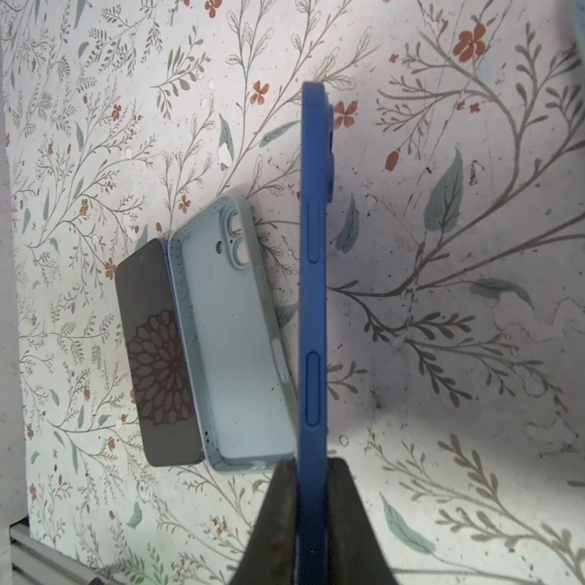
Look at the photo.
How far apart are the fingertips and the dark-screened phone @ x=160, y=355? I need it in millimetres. Around 173 mm
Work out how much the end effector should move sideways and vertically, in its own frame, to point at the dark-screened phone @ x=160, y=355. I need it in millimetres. 104 mm left, 54 mm down
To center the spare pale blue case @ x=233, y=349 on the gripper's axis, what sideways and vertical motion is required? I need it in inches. 1.8 in left, 1.3 in down
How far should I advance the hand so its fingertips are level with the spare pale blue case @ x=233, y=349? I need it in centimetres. Around 10.5 cm
